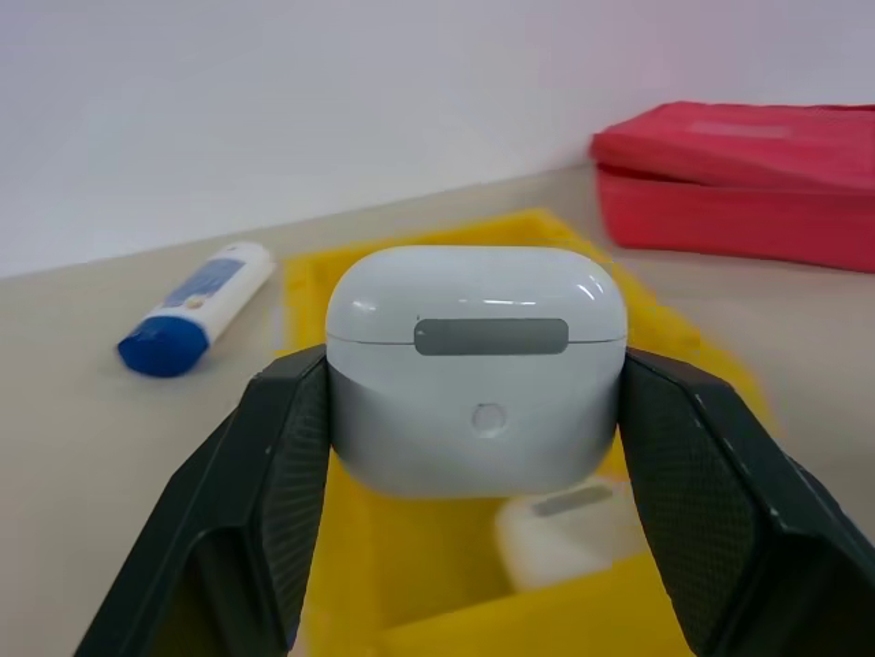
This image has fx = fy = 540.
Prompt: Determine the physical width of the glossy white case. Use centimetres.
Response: 4.9

